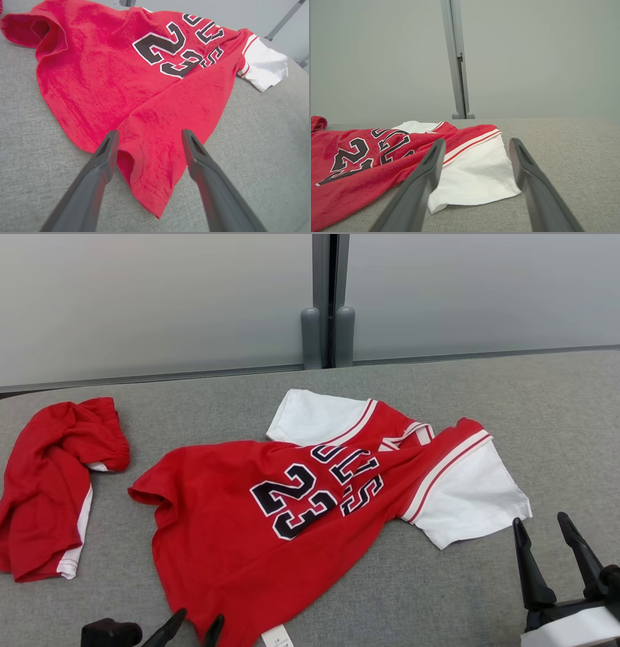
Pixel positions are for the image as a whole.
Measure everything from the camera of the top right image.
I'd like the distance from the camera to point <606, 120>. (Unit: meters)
That's 0.37 meters.

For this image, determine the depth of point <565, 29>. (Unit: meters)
Approximately 0.58 meters.

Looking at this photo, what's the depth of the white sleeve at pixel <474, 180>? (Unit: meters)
That's 0.22 meters.

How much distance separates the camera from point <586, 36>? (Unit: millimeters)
The depth is 575 millimeters.

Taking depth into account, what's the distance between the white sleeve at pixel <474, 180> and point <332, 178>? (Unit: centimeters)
Roughly 21 centimeters.

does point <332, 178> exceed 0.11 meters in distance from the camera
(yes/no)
Yes.

